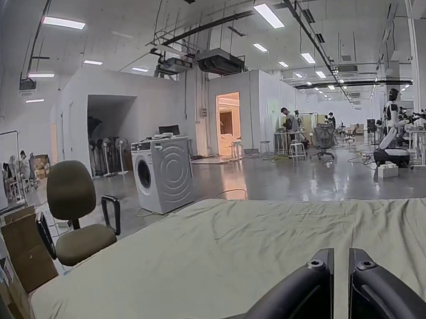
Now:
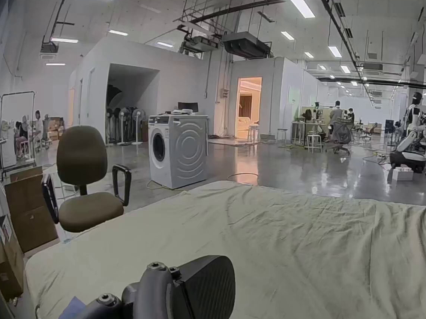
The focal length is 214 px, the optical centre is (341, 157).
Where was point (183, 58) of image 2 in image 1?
[159, 82]
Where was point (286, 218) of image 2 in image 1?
[269, 227]
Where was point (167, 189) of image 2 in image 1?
[157, 215]
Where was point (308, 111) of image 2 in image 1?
[289, 120]
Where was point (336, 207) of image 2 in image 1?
[318, 211]
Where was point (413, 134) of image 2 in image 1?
[393, 130]
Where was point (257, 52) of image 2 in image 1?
[232, 67]
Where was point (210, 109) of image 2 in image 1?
[192, 130]
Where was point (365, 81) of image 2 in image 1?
[341, 83]
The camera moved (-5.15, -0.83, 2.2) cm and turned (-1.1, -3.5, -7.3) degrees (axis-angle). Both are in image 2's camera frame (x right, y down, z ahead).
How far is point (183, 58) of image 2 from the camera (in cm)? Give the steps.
In image 1: (159, 82)
Lens distortion: too large to triangulate
Estimated depth ≈ 549.0 cm
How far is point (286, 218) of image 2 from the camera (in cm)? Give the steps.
In image 1: (269, 227)
Lens distortion: too large to triangulate
Estimated depth ≈ 76.2 cm
